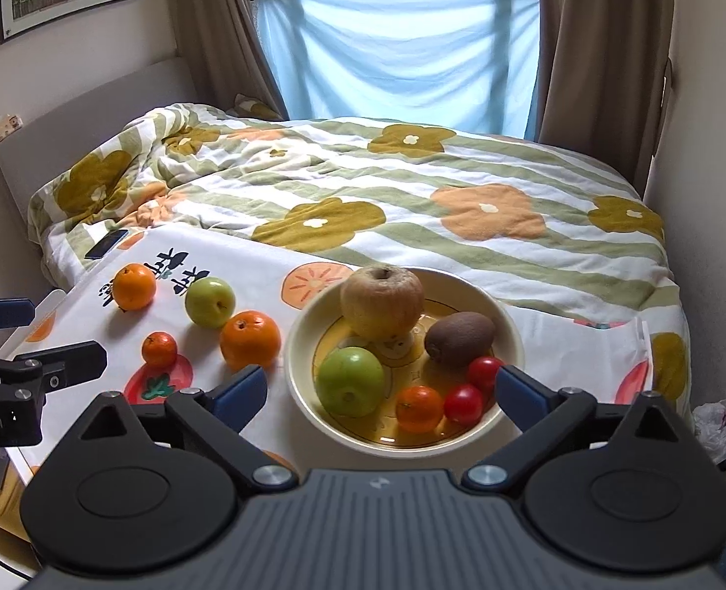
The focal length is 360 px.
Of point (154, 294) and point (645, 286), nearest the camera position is point (154, 294).
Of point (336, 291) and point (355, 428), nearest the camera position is point (355, 428).
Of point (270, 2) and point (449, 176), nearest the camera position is point (449, 176).
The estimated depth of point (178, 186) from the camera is 43.0 inches.
